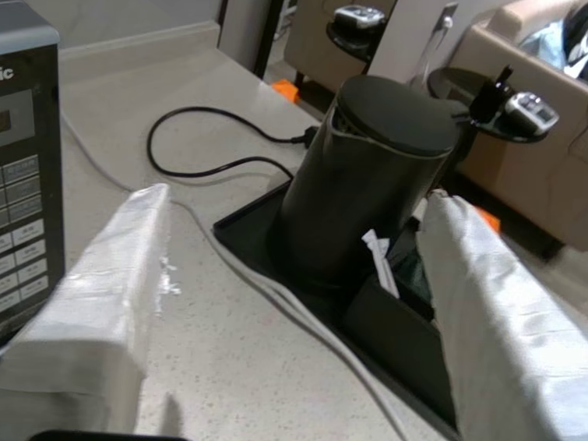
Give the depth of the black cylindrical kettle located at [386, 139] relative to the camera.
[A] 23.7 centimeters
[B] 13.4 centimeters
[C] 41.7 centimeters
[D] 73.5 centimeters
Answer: [C] 41.7 centimeters
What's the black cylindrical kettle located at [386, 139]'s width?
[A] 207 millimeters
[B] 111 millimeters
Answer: [B] 111 millimeters
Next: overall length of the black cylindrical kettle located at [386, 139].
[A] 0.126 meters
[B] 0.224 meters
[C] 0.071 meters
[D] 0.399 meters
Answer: [B] 0.224 meters
